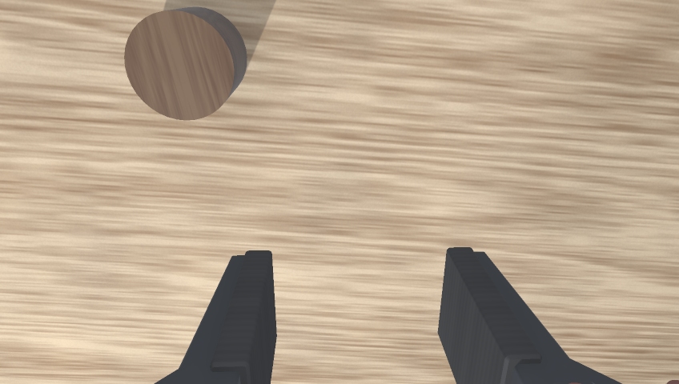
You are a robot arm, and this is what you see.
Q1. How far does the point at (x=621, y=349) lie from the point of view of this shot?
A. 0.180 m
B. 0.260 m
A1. B

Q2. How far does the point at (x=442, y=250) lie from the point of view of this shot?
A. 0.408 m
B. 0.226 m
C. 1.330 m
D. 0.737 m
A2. B

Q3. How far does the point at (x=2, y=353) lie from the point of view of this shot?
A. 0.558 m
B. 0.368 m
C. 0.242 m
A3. C

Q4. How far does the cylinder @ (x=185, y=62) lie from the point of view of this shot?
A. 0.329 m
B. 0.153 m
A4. B

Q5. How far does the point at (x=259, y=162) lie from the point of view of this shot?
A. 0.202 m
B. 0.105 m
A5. A

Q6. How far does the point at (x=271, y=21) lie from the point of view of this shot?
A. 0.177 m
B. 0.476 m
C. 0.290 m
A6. A

